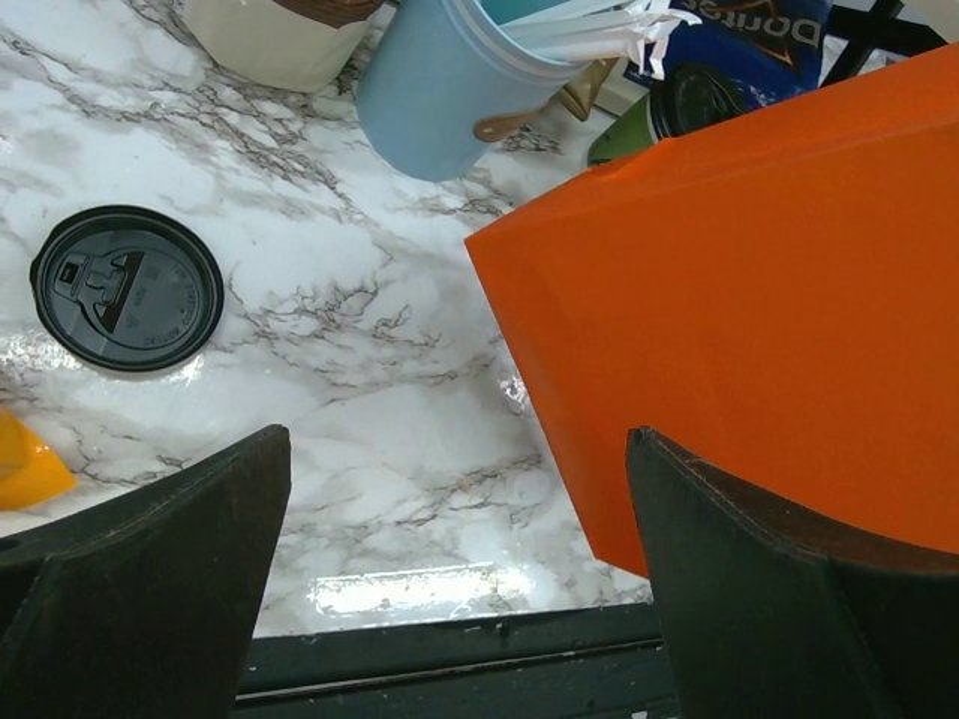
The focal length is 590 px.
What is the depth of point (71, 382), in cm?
31.7
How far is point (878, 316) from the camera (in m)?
0.18
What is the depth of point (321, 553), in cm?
36.9
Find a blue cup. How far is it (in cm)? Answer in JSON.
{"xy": [447, 86], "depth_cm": 34.1}
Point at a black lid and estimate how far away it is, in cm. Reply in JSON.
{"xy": [128, 285], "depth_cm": 32.9}
